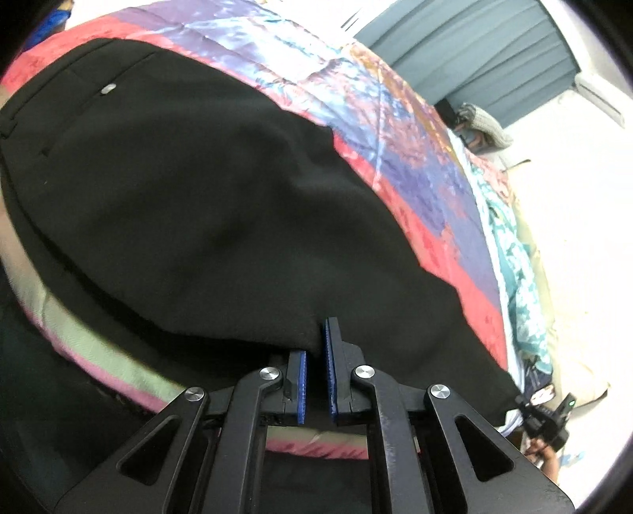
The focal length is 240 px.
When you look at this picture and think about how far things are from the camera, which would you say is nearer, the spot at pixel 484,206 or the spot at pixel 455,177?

the spot at pixel 455,177

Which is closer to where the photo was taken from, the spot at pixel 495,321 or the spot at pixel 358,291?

the spot at pixel 358,291

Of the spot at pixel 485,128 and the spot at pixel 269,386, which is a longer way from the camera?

the spot at pixel 485,128

